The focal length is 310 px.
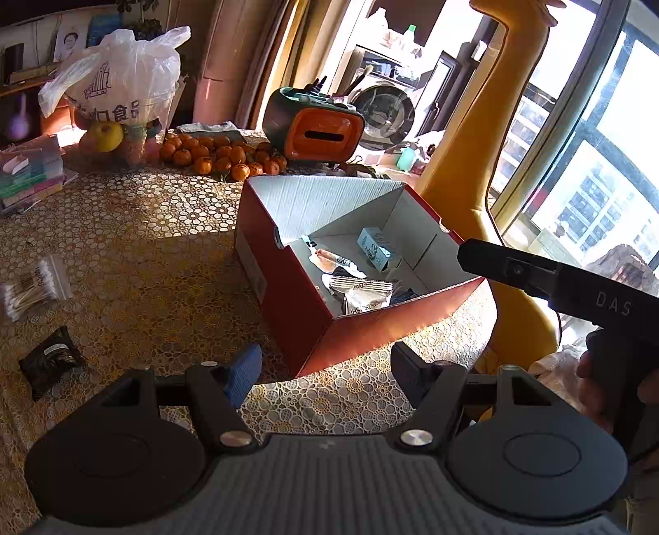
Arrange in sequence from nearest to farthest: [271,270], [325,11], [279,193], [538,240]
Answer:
1. [271,270]
2. [279,193]
3. [325,11]
4. [538,240]

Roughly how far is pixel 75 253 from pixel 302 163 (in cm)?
48.6

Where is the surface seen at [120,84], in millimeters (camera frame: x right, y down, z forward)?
(-310, -284, 318)

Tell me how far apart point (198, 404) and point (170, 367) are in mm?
232

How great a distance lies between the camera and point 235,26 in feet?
3.700

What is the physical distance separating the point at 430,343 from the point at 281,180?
29.5 centimetres

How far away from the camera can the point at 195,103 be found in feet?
4.852

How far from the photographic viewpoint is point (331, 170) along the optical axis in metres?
0.636

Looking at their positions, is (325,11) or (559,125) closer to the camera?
(559,125)

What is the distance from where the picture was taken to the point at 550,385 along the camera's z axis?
1.807 feet

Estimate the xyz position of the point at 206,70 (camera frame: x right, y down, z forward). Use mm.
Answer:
(-645, -1098, 1309)

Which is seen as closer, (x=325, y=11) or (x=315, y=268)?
(x=315, y=268)

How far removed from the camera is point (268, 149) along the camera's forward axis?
60.8 centimetres

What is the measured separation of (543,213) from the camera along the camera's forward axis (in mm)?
1877

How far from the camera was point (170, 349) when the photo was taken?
278mm

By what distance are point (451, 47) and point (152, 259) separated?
2.542m

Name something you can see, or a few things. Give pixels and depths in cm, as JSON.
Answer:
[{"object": "counter", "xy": [144, 231], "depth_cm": 37.3}]

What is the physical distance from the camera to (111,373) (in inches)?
9.19
